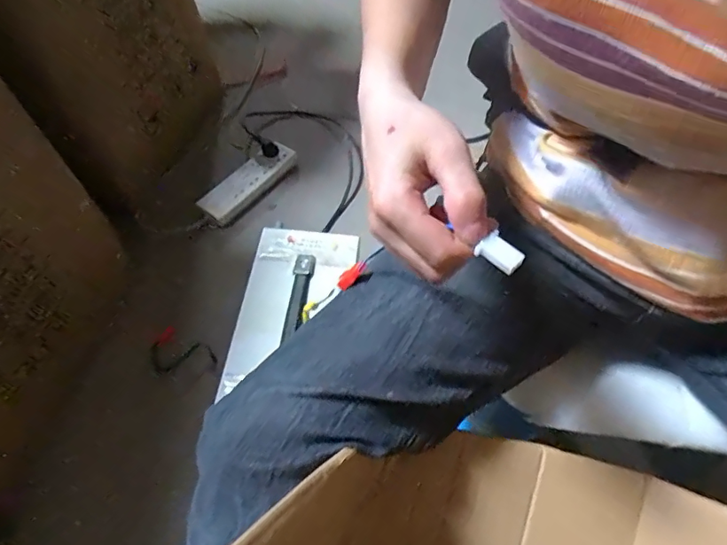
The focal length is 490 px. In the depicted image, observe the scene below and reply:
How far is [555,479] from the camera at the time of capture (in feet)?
1.474

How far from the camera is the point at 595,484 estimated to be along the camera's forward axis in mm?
447

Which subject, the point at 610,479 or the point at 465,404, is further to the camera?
the point at 610,479

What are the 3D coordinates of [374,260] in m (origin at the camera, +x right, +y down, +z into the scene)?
(0.009, -0.010, 0.416)

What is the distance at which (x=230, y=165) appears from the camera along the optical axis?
1.227 metres

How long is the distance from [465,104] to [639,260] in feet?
0.812

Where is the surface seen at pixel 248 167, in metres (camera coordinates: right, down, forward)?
(-0.243, -0.222, 1.026)

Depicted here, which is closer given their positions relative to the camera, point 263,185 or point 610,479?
point 610,479

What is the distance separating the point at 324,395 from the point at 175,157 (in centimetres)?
86.6

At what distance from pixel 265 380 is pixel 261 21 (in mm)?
1439

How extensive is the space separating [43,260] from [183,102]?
1.687ft

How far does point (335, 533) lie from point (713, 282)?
333 millimetres

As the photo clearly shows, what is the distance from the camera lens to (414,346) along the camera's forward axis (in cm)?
37.5

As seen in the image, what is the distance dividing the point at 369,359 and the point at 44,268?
546 millimetres

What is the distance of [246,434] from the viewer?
34.4 centimetres

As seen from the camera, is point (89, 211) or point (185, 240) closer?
point (89, 211)

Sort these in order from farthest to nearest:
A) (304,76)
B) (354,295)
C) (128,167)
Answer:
(304,76) → (128,167) → (354,295)

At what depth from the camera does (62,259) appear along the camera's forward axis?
70.7cm

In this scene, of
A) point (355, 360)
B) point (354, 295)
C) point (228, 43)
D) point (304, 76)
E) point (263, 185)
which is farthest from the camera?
point (304, 76)

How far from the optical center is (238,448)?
1.133 ft

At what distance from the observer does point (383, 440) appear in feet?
1.190

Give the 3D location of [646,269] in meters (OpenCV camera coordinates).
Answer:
(0.191, -0.002, 0.345)

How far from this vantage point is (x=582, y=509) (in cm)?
44.8
